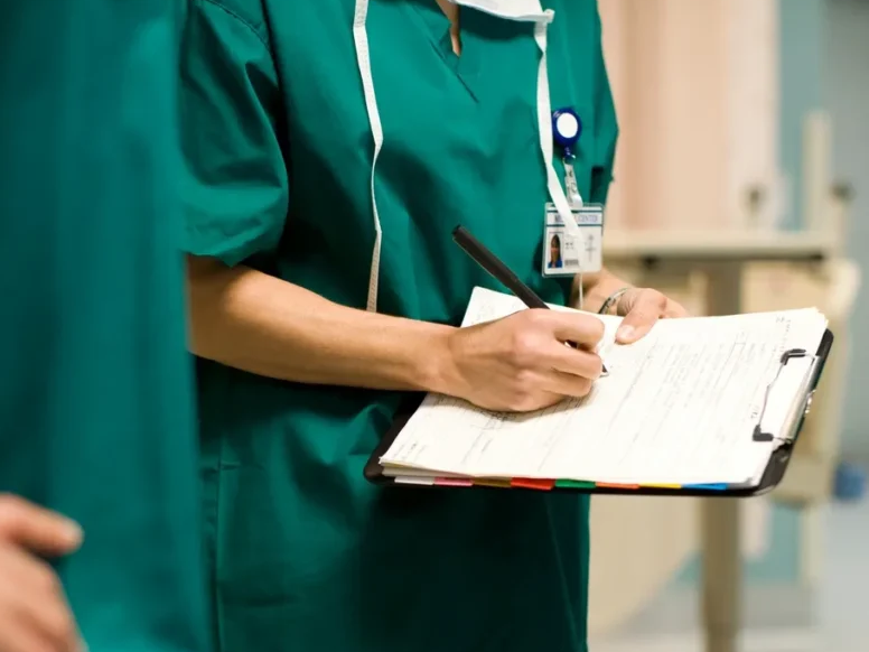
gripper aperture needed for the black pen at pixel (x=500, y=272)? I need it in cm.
1.2 cm

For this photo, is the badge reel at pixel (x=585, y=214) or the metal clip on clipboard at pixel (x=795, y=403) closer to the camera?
the metal clip on clipboard

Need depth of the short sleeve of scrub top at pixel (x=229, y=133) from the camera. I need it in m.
1.211 m

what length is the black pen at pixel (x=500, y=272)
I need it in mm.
147 mm

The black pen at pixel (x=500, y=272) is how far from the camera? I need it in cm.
123.1 cm

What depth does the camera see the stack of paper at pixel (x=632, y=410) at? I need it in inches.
47.0 in

